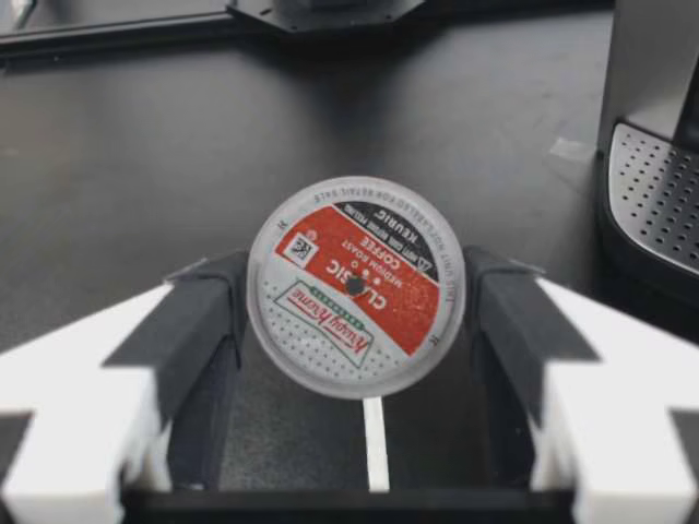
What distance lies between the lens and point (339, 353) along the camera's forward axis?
12.0 cm

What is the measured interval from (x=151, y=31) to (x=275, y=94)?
15.7 centimetres

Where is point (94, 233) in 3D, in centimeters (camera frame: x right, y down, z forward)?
(-16.6, -2.6, 45.8)

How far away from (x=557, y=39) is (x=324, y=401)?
1.254ft

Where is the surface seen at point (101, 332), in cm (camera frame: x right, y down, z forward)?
(-2.9, 0.7, 8.2)

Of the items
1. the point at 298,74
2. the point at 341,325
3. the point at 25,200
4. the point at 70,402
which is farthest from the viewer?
the point at 298,74

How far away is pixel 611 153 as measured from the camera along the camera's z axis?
424mm

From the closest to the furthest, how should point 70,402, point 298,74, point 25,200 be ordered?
point 70,402
point 25,200
point 298,74

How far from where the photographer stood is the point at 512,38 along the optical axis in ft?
1.892

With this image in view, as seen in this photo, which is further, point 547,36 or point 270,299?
point 547,36

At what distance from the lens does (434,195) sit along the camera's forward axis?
17.90 inches

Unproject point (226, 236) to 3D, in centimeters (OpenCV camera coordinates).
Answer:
(-7.6, -2.3, 44.5)

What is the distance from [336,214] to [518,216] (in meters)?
0.334

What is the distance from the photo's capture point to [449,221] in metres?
0.439

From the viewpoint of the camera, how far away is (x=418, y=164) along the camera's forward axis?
1.567 feet

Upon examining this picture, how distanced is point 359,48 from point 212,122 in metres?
0.146

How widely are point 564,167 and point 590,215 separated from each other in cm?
4.8

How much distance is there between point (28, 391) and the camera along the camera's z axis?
6.8 cm

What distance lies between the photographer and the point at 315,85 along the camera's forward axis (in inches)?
21.86

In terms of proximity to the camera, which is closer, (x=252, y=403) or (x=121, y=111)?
(x=252, y=403)

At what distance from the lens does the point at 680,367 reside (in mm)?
71

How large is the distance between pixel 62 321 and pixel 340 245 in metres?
0.332

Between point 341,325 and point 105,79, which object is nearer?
point 341,325
